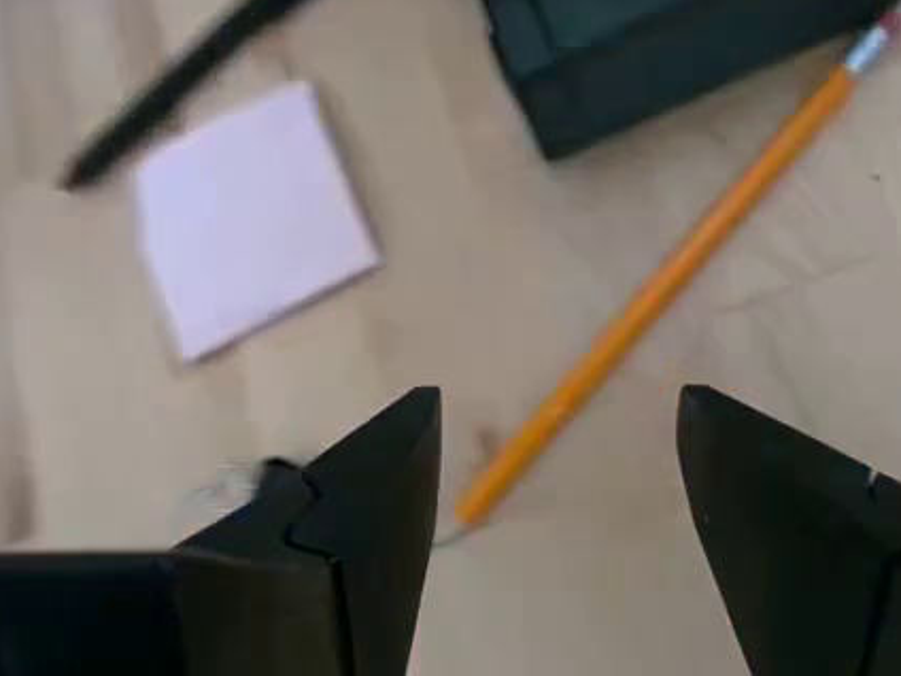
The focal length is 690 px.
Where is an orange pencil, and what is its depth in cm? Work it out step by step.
Location: (666, 283)
Endpoints: (460, 522), (897, 15)
Apparent size = sqrt((897 - 460)**2 + (522 - 15)**2) = 669 px
Real size ~ 18.1 cm
Depth = focal length * real size / apparent size = 690 * 18.1 / 669 = 18.7 cm
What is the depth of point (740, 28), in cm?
16.7
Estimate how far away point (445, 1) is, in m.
0.227
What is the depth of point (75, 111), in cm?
26.7
